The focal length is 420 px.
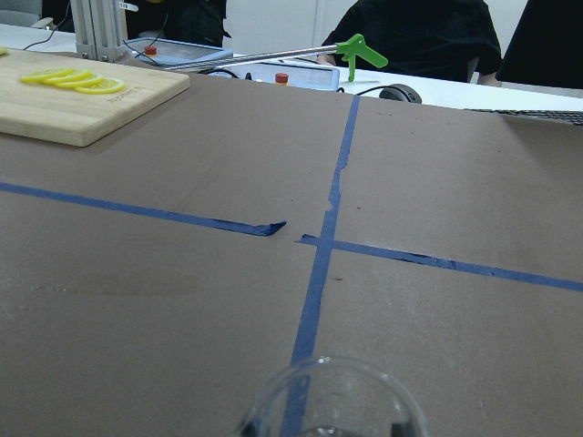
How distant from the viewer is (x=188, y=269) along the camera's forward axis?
26.2cm

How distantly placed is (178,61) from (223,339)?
943mm

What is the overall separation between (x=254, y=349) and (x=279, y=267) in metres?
0.069

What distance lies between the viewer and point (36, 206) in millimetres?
307

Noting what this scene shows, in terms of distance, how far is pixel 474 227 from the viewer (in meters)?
0.338

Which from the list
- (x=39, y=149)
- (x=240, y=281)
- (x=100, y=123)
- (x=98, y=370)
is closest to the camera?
(x=98, y=370)

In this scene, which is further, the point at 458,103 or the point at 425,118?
the point at 458,103

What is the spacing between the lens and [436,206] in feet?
1.188

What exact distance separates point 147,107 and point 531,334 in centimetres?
43.7

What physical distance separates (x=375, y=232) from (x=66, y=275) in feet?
0.686

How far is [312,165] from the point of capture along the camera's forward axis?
1.346 ft

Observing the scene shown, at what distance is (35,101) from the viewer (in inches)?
17.31

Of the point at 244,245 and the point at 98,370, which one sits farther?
the point at 244,245

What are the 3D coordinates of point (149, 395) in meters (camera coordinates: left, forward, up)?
(0.063, 0.187, -0.079)

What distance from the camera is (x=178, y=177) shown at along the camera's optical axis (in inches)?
14.31

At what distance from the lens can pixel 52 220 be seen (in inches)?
11.53

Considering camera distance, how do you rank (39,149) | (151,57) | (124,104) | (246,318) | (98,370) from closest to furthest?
(98,370) < (246,318) < (39,149) < (124,104) < (151,57)

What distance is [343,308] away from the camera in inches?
9.64

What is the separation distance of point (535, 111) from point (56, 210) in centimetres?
101.8

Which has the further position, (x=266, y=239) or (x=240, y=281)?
(x=266, y=239)

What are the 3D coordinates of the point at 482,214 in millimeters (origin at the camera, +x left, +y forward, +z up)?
(-161, 357, 2)

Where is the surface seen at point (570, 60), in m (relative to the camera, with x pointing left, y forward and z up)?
(-0.423, 0.638, 0.239)

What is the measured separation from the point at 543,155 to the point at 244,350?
0.445m
